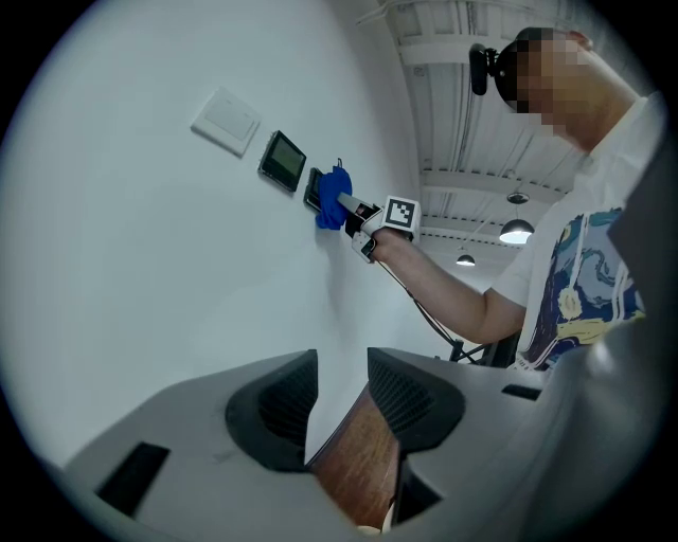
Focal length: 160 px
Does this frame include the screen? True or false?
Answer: true
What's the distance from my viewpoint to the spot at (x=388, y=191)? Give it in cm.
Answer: around 91.5 centimeters
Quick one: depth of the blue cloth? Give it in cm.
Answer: around 36.9 centimeters
